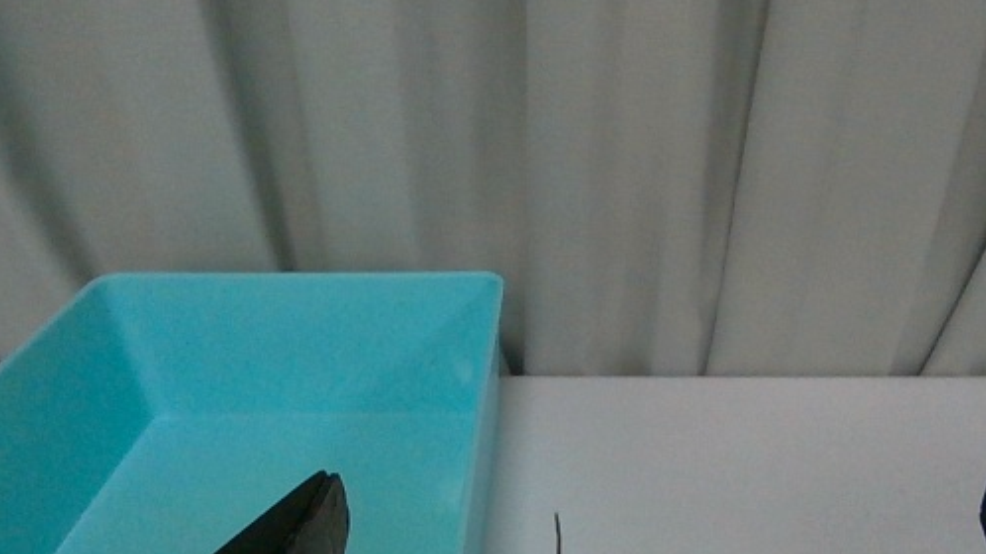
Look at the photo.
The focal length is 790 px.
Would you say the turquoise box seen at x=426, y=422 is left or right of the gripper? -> Left
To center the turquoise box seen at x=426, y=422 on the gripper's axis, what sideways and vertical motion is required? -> Left: 10.6 cm / down: 24.0 cm
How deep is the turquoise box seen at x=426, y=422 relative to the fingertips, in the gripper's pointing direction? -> 31.9 cm
